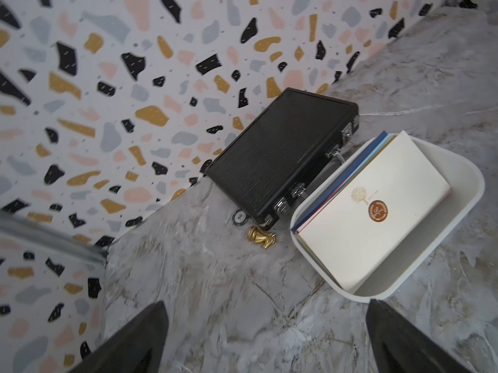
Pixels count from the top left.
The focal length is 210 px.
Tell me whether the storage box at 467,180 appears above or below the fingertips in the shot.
above
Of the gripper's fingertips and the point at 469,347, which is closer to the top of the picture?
the gripper's fingertips
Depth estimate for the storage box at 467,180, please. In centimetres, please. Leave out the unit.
27.6
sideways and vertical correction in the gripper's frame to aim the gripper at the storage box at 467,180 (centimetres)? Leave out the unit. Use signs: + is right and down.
(26.4, 2.2)
